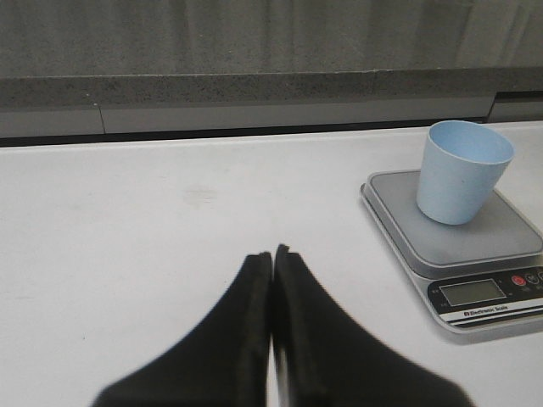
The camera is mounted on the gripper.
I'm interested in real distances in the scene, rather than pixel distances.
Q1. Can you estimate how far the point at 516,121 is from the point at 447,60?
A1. About 7.2 inches.

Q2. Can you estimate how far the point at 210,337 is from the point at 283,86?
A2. About 20.4 inches.

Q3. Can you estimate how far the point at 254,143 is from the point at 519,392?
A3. About 16.1 inches.

